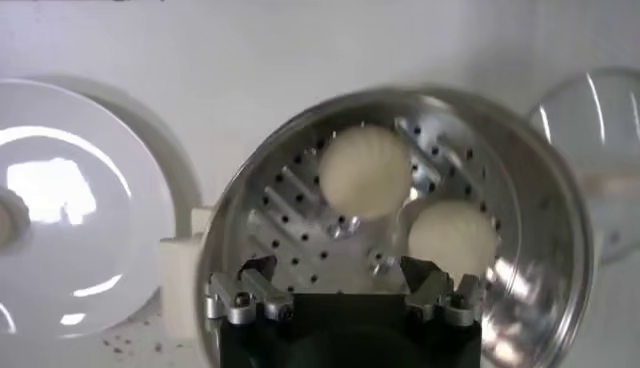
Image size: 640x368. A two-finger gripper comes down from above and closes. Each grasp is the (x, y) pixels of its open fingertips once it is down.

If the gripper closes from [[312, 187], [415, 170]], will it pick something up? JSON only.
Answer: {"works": true}

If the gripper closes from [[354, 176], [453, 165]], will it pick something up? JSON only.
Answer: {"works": false, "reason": "finger_hits_object"}

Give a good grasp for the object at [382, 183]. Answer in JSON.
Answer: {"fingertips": [[313, 173], [413, 165]]}

